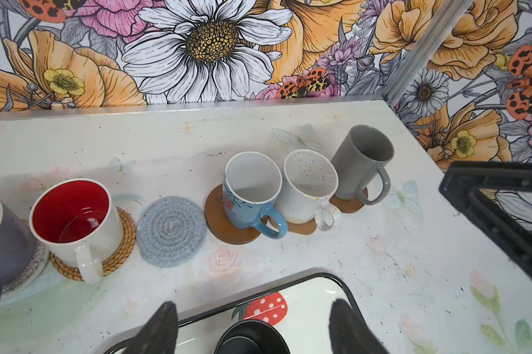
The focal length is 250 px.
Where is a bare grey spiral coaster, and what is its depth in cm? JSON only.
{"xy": [172, 224], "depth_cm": 40.5}
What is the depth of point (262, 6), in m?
0.491
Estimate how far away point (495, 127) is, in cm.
57.7
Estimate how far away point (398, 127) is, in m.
0.697
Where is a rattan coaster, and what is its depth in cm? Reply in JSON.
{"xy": [119, 257], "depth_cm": 36.2}
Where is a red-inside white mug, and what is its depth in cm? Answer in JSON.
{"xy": [76, 226], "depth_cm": 36.4}
